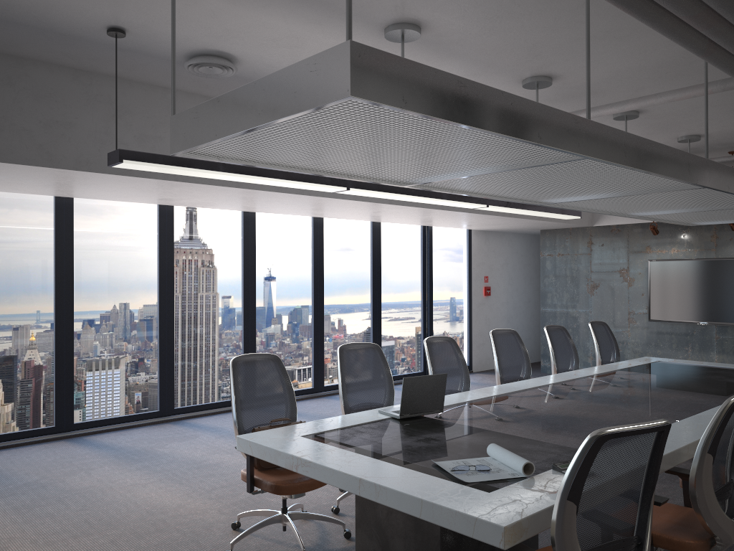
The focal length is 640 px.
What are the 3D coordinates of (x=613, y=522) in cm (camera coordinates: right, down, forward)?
(95, 95, 244)

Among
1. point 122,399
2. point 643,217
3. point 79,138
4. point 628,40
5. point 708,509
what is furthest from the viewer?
point 122,399

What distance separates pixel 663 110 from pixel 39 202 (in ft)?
21.2

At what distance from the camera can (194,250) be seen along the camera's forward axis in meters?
7.84

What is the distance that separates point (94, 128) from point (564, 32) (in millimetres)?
3665

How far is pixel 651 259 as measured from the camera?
9882mm

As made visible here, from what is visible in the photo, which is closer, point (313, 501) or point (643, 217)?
point (313, 501)

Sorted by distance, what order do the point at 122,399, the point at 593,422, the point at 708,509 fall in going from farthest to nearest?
the point at 122,399 → the point at 593,422 → the point at 708,509

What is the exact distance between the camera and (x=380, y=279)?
9966 millimetres

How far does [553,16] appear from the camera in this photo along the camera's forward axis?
408cm

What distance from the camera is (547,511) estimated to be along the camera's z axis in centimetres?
255

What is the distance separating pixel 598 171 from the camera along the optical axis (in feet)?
12.5

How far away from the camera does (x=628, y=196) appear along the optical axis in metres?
4.99

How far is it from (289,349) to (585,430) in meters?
5.49

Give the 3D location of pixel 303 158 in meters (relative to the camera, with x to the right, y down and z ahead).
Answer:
(-0.34, -0.62, 3.39)

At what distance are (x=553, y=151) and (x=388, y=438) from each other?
1.84 metres

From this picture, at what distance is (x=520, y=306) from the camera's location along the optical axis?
12.4 metres

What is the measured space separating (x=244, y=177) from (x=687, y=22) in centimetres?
312

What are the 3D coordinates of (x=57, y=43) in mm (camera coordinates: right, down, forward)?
(-2191, -1643, 4503)

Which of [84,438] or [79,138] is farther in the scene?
[84,438]

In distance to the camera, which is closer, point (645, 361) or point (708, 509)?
point (708, 509)

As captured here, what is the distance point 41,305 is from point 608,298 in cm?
825

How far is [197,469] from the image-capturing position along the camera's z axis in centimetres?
561
